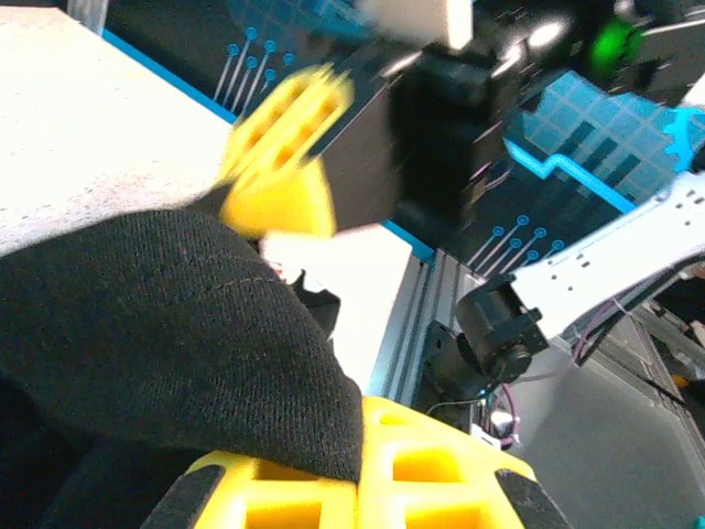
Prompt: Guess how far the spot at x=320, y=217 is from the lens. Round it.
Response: around 0.15 m

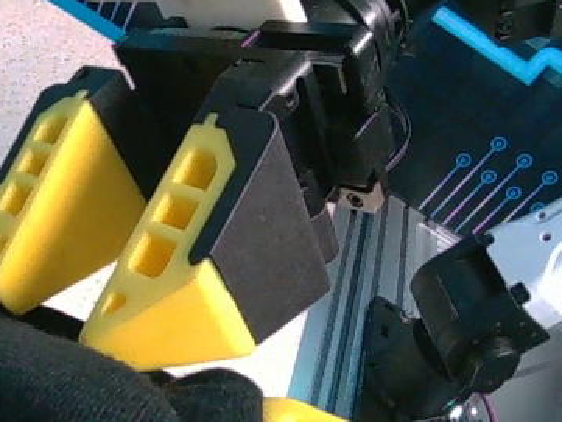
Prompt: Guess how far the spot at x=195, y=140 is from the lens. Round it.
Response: around 0.15 m

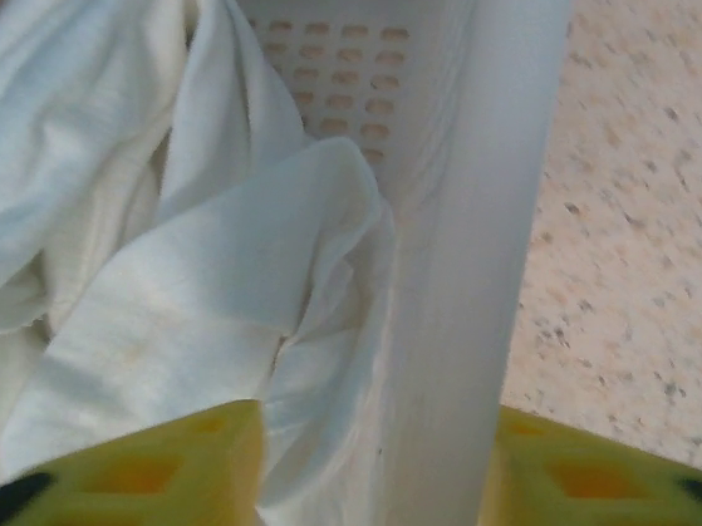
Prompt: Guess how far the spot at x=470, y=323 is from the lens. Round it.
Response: around 0.08 m

